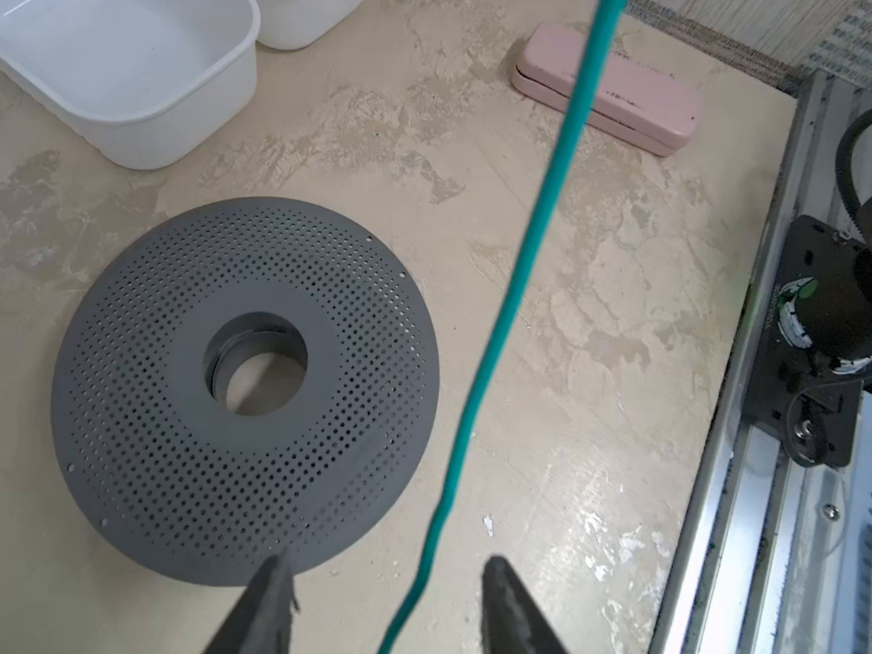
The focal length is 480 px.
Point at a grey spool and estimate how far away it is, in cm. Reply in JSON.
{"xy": [207, 487], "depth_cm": 23.2}
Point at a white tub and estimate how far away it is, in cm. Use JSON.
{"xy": [107, 16], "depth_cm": 43.8}
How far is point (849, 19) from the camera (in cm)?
47.5
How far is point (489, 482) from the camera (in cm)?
31.1
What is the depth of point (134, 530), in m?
0.22
